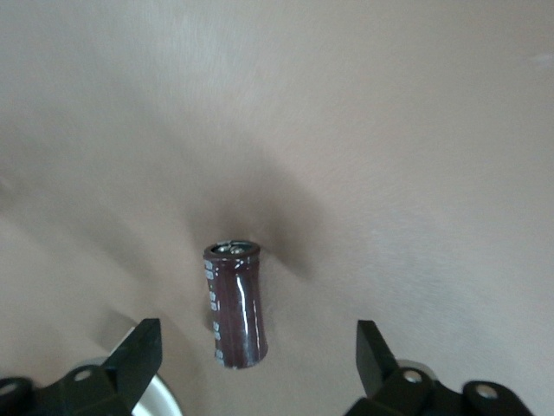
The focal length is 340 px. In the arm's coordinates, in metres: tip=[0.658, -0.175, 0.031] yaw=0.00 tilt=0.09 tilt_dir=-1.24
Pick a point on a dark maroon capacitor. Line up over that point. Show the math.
Dark maroon capacitor: pixel (235, 302)
Where the gripper would land: (259, 330)
Offset right in the picture ≈ -0.011 m
Offset up in the picture ≈ 0.017 m
Picture right, in the arm's axes = (cos(yaw), sin(yaw)) = (cos(0.00), sin(0.00)) = (1.000, 0.000)
Picture up, in the arm's axes = (-sin(yaw), cos(yaw)) = (0.000, 1.000)
Move = offset right · picture right + offset up · picture up = -0.011 · (1.000, 0.000) + 0.017 · (0.000, 1.000) = (-0.011, 0.017) m
Target = tip + move = (0.658, -0.175) + (-0.011, 0.017) = (0.647, -0.158) m
Length of the move = √((-0.011)² + 0.017²) = 0.02025 m
Lined up before moving (within 0.02 m)? 0.02025 ≥ 0.02, so no
